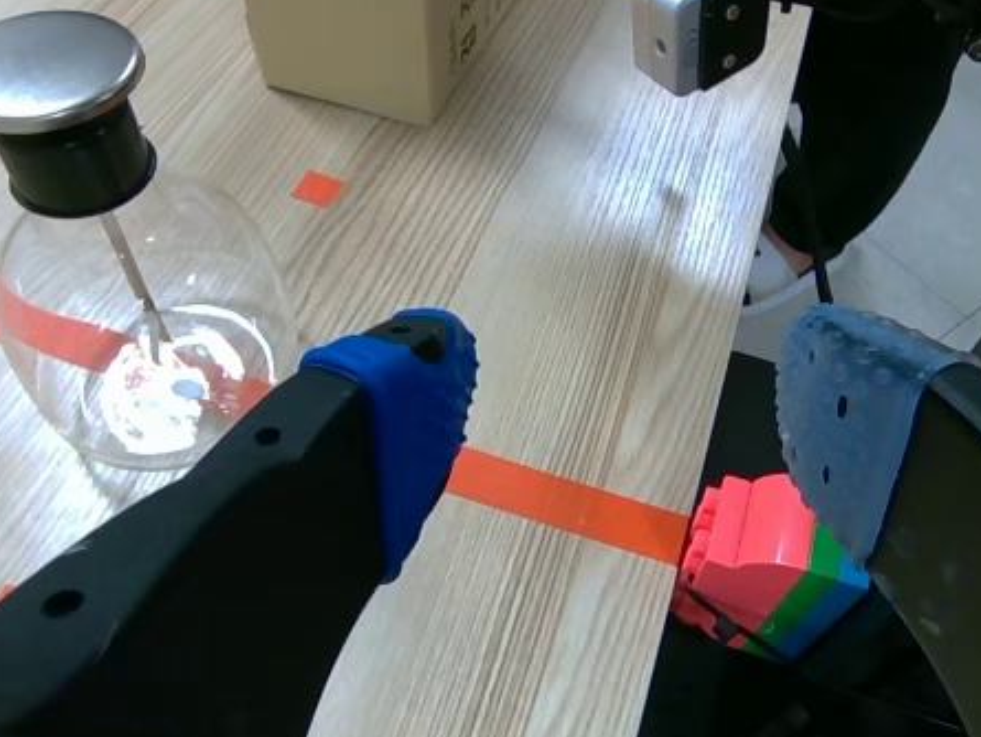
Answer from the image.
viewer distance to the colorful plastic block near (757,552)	27.5 cm
